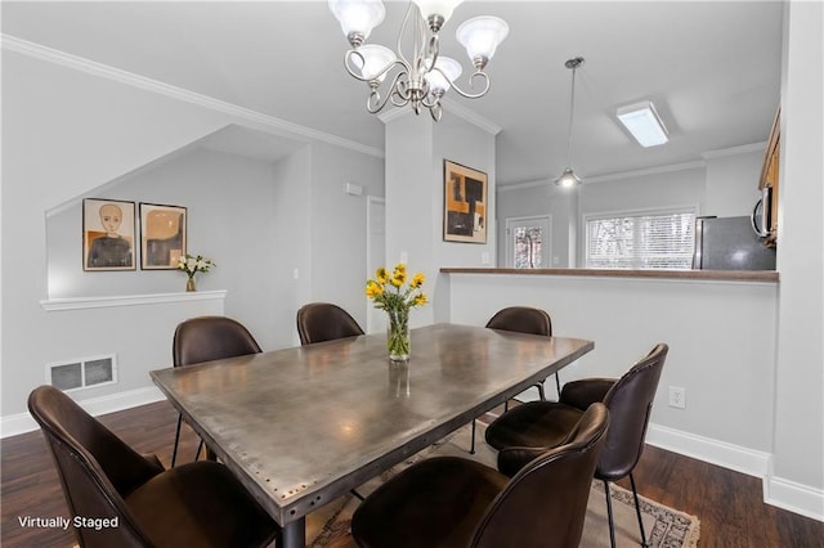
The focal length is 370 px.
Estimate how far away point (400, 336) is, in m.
1.61
